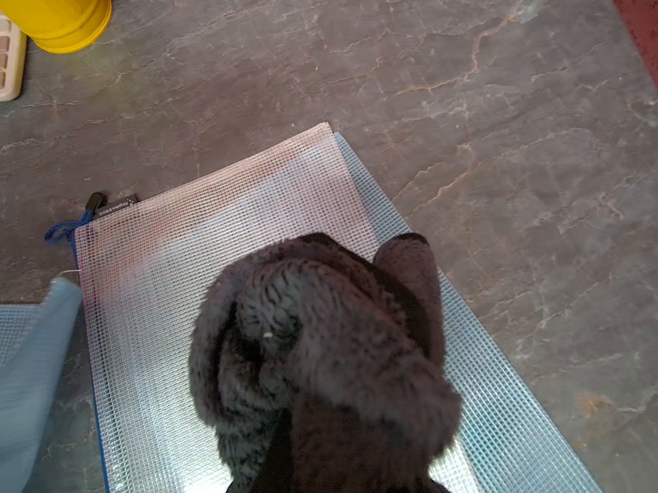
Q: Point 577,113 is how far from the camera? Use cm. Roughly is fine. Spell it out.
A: Twenty-four centimetres
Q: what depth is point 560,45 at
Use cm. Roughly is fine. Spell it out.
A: Twenty-six centimetres
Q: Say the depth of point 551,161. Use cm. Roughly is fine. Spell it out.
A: Twenty-three centimetres
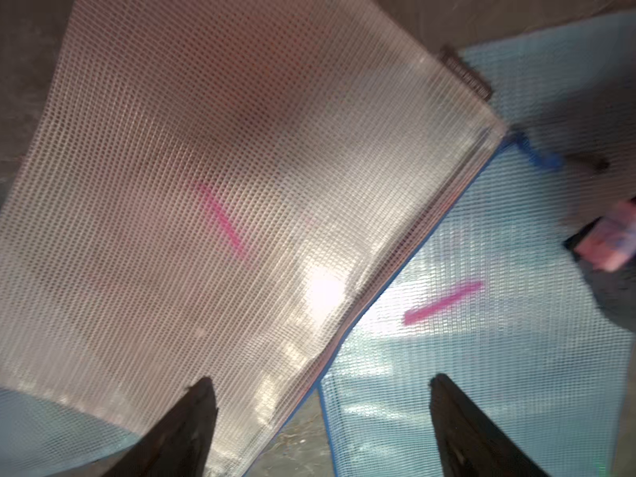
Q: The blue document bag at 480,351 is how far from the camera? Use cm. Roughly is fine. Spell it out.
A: Twenty centimetres
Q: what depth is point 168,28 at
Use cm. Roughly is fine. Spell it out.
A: Fifteen centimetres
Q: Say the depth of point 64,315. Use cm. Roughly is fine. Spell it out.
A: Twenty centimetres
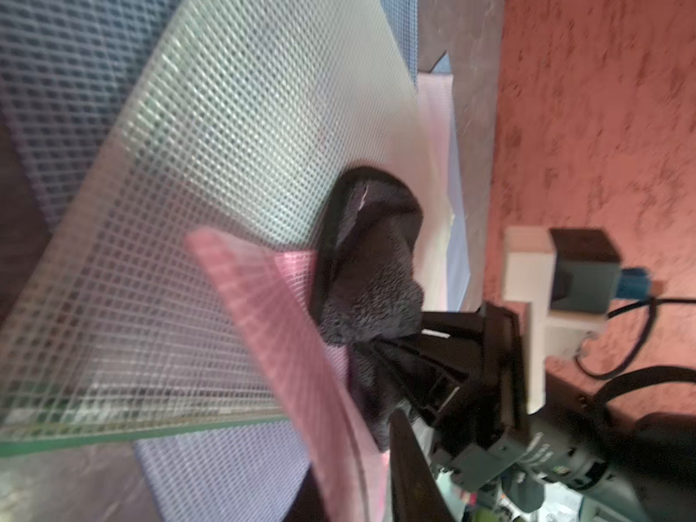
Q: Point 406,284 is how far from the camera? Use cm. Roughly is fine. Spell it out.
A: Seventeen centimetres
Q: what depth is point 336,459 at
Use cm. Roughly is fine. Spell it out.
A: Seven centimetres
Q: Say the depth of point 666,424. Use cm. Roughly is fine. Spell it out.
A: Fourteen centimetres
